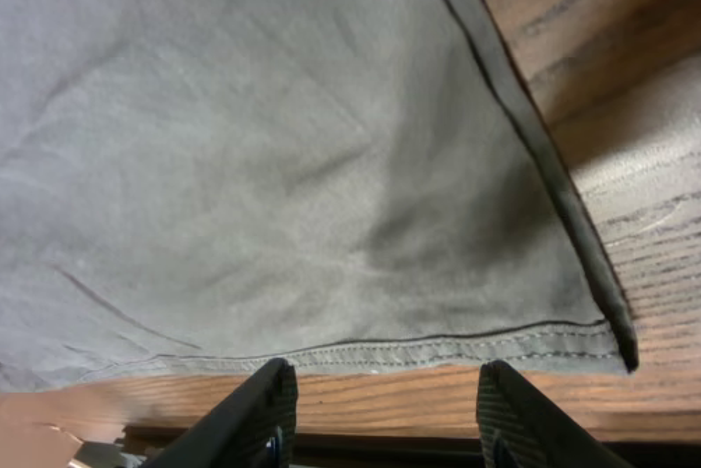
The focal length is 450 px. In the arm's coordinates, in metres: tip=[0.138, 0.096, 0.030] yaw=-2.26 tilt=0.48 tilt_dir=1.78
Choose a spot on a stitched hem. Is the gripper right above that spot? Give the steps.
Stitched hem: at (430, 348)
Going straight down, the gripper lands at: (432, 247)
Offset right in the picture ≈ 0.003 m
Offset up in the picture ≈ -0.053 m
Picture right, in the arm's axes = (cos(yaw), sin(yaw)) = (cos(-2.26), sin(-2.26)) = (-0.636, -0.772)
Picture up, in the arm's axes = (-sin(yaw), cos(yaw)) = (0.772, -0.636)
Move = offset right × picture right + offset up × picture up = 0.003 × (-0.636, -0.772) + (-0.053) × (0.772, -0.636) = (-0.043, 0.031) m
Target = tip + move = (0.138, 0.096) + (-0.043, 0.031) = (0.095, 0.127) m
Length of the move = √((-0.043)² + 0.031²) = 0.053 m
Lined up (within 0.02 m)? 0.053 ≥ 0.02, so no
